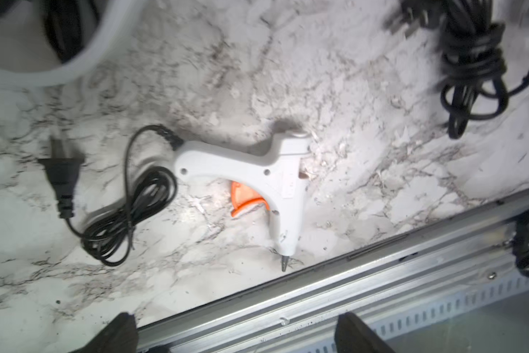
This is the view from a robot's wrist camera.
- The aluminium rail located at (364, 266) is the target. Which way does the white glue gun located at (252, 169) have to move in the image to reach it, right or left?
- right
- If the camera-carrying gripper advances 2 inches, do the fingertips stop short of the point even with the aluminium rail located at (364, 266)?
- yes
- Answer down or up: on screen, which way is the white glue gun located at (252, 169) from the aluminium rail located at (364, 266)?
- up
